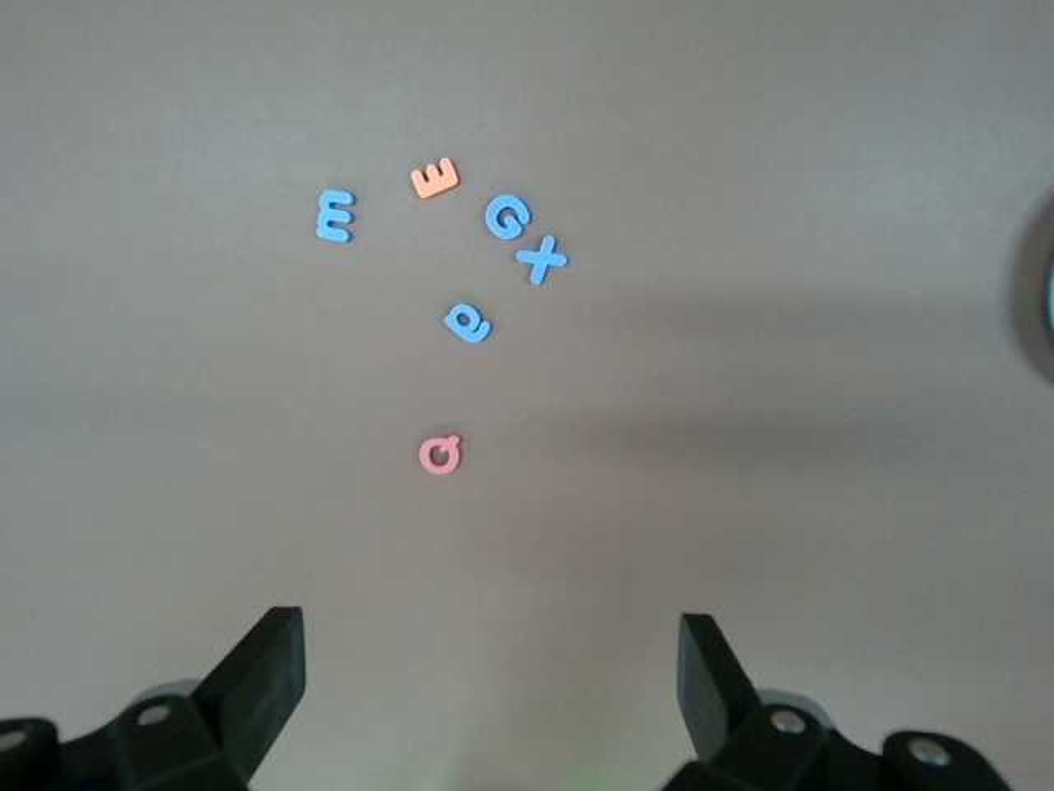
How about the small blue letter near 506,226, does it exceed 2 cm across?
yes

